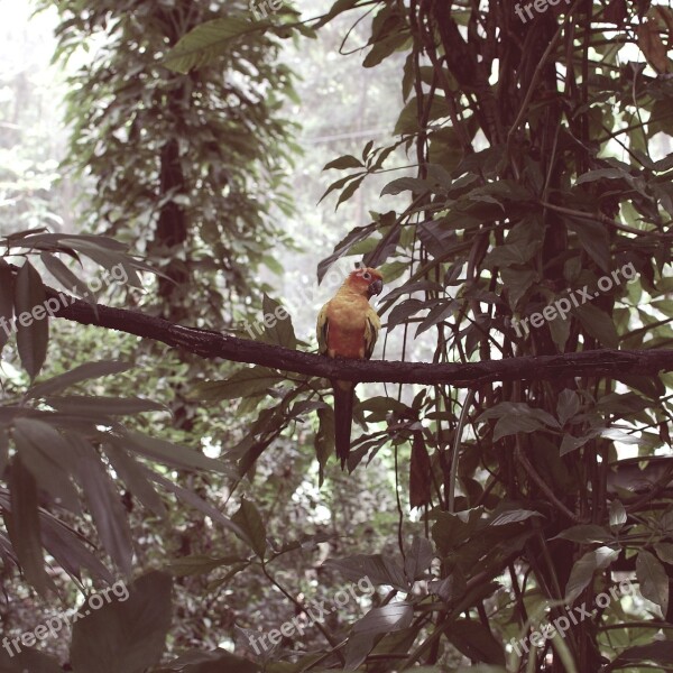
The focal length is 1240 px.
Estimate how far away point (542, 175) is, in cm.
176.9
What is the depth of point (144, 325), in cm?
141.8
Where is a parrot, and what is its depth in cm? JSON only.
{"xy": [348, 341], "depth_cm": 197.7}
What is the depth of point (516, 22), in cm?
189.5
